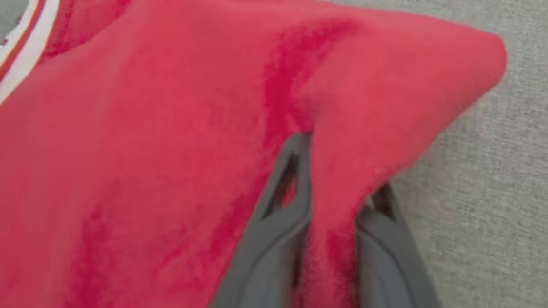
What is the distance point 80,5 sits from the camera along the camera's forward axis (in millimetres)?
209

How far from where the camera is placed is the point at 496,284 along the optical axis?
14.5 cm

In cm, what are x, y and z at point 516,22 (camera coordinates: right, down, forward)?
(11.5, -6.2, 20.7)

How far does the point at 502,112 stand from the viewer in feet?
0.587

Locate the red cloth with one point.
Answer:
(123,165)

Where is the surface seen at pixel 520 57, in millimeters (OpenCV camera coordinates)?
(109, -42, 194)

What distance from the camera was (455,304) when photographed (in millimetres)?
144

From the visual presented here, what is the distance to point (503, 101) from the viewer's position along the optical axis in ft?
0.595

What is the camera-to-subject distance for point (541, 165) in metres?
0.164

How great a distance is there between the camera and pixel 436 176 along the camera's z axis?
0.167 meters

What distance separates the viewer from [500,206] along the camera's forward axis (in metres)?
0.158
